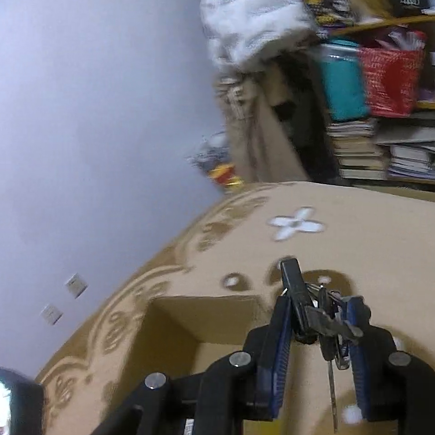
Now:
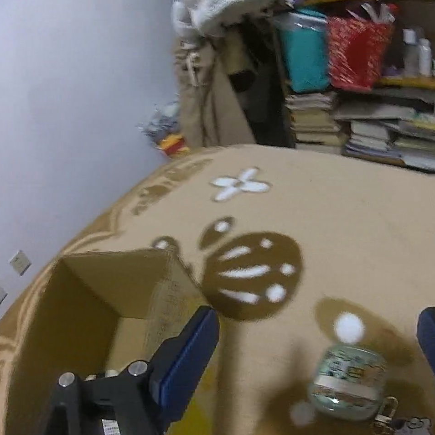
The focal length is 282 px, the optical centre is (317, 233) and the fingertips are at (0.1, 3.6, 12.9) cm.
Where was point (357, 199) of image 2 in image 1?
[397, 236]
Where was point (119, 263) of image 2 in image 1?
[209, 305]
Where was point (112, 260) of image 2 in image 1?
[202, 303]
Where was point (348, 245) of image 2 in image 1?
[390, 279]
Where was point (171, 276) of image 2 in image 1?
[258, 316]
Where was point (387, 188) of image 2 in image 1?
[423, 224]
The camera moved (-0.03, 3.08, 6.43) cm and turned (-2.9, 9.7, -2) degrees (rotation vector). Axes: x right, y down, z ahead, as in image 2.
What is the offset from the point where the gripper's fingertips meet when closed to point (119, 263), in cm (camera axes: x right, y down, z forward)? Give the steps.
Match in image 1: (209, 305)
Lens distortion: too large to triangulate
Estimated depth ≈ 17.3 cm
Right of the camera ≈ -14.9 cm
Down from the camera ≈ 2.3 cm
From the fingertips = (right, down, depth) - fingertips = (-14.9, 2.3, 17.3) - (0.1, 3.6, 12.9) = (-15.0, -1.3, 4.4) cm
Between the fingers? no
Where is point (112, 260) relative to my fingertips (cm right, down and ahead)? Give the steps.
Match in image 1: (202, 303)
Lens distortion: too large to triangulate
Estimated depth ≈ 17.2 cm
Right of the camera ≈ -15.7 cm
Down from the camera ≈ 2.1 cm
From the fingertips = (right, down, depth) - fingertips = (-15.7, 2.1, 17.2) - (0.1, 3.6, 12.9) = (-15.8, -1.5, 4.3) cm
Between the fingers? no
